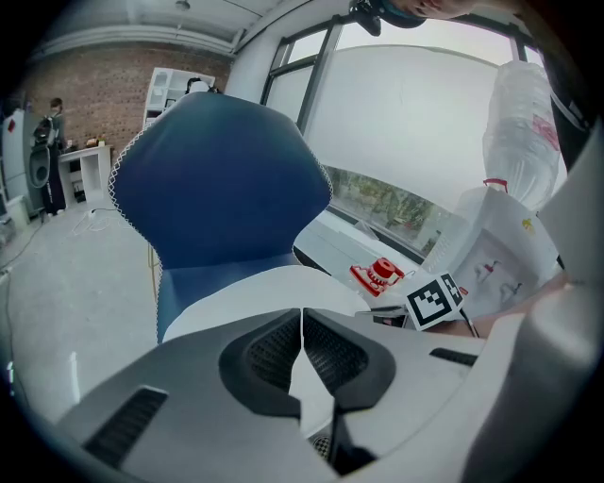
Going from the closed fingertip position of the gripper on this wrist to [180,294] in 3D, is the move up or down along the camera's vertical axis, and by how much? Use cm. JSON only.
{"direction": "down", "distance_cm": 6.3}

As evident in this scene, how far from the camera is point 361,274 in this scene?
1.289 ft

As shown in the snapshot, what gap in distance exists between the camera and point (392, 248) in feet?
2.972

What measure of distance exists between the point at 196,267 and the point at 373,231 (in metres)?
1.079

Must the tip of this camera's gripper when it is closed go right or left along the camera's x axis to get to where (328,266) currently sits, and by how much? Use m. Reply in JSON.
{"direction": "right", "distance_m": 0.182}

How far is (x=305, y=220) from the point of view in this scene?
0.400m

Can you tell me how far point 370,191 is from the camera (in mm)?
1123

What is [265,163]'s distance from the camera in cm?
28.1

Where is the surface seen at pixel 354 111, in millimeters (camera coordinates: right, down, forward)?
(450, -1091, 944)

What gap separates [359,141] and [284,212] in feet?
3.646

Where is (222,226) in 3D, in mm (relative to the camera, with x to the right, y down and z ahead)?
(-172, -27, 287)

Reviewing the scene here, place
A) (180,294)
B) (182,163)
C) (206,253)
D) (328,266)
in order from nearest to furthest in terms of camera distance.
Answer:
(182,163) → (180,294) → (206,253) → (328,266)

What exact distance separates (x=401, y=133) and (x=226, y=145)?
118.7cm

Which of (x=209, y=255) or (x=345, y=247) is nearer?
(x=209, y=255)

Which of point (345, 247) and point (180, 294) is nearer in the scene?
point (180, 294)

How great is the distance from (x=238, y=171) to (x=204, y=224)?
0.129m

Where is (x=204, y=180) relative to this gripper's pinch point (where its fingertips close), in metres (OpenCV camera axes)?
(-0.186, -0.161, 0.112)

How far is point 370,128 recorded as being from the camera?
91.1cm

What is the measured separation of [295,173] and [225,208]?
0.179m

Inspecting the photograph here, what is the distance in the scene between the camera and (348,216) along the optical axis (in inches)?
44.76

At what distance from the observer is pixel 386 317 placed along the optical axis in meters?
0.219

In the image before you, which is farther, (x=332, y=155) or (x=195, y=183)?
(x=332, y=155)

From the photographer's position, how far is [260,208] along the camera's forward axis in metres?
0.318

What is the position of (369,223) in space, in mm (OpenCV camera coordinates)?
(571, -135, 1138)

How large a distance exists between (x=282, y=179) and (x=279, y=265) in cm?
23.3

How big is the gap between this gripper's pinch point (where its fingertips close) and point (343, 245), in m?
0.799

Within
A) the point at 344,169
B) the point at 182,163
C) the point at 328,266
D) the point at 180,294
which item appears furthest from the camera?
the point at 344,169
